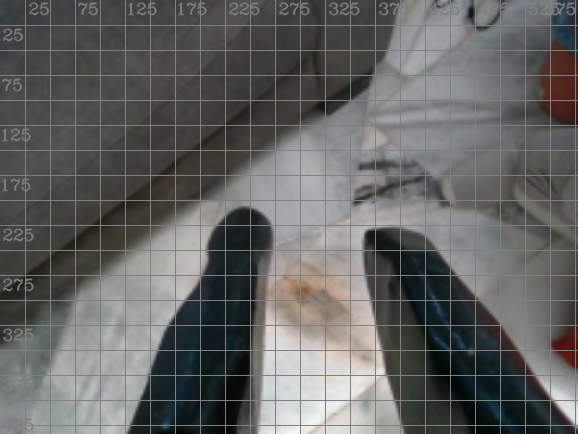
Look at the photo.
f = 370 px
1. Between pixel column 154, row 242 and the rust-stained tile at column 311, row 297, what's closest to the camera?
the rust-stained tile at column 311, row 297
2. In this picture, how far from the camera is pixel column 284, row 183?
about 78 centimetres
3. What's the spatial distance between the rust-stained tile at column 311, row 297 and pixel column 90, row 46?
about 52 centimetres
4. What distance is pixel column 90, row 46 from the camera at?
about 44 centimetres
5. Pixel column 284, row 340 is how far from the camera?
about 68 centimetres
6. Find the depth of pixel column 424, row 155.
about 75 centimetres
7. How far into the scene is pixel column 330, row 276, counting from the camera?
about 70 centimetres
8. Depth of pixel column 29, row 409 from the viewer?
about 73 centimetres
